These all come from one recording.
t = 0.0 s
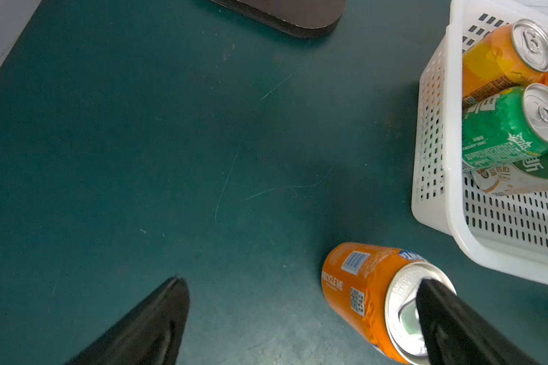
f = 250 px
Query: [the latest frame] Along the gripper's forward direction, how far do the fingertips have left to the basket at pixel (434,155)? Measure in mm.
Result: 161
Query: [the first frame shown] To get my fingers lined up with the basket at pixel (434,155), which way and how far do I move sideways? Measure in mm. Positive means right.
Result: 135
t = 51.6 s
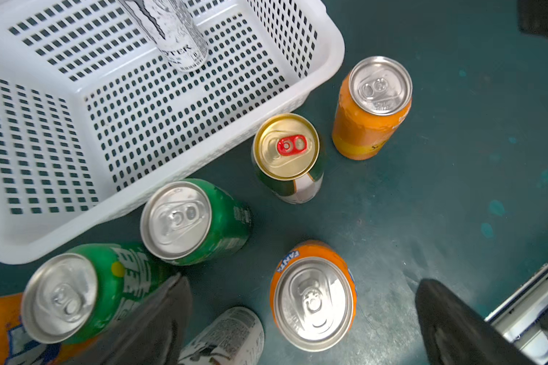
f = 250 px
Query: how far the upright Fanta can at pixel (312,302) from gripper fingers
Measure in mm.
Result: 80
